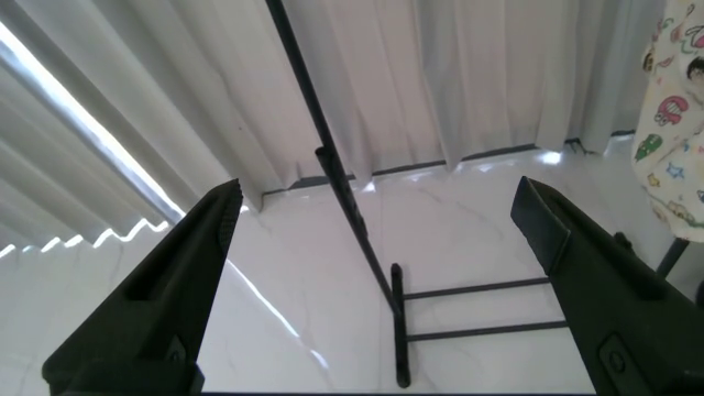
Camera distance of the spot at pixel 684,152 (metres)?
0.559
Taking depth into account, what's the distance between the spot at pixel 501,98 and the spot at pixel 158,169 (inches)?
57.1
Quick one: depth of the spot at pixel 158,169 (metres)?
1.550
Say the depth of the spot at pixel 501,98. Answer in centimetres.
134.4
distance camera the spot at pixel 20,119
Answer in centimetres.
138.7
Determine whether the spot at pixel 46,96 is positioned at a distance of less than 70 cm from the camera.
nope
